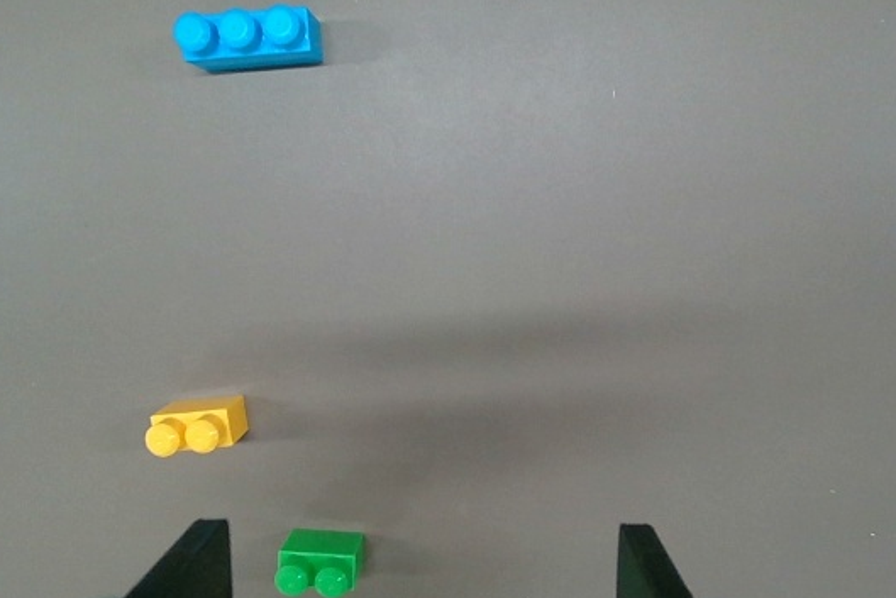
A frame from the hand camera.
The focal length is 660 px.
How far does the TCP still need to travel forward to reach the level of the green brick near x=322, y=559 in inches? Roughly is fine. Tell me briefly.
Roughly 14 inches.
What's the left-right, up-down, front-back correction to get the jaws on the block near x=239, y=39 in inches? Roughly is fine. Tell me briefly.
That's 6 inches to the left, 8 inches up and 12 inches forward.
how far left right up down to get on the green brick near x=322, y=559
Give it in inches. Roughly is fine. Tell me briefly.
Just 4 inches to the left and 7 inches down.
